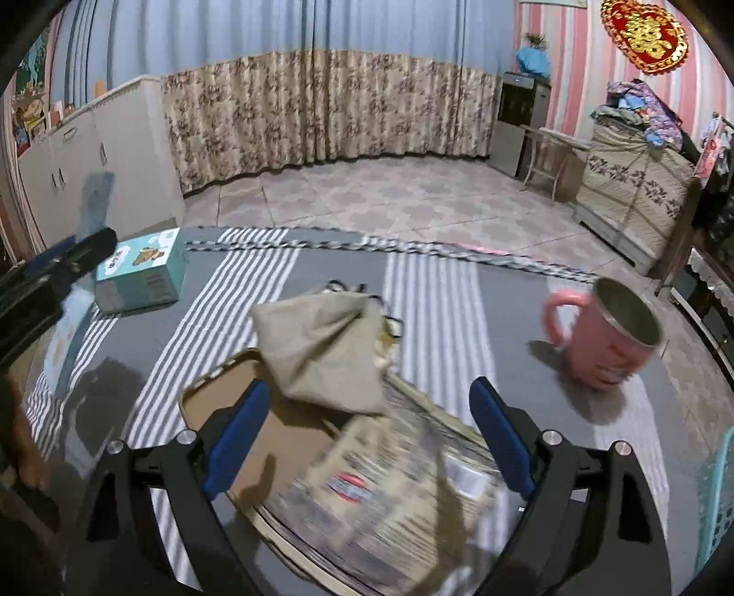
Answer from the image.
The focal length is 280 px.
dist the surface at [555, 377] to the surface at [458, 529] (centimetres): 14.4
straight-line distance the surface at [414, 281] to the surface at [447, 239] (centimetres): 109.1
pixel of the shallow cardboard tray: [275, 436]
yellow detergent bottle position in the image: No yellow detergent bottle visible
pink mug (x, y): [606, 339]
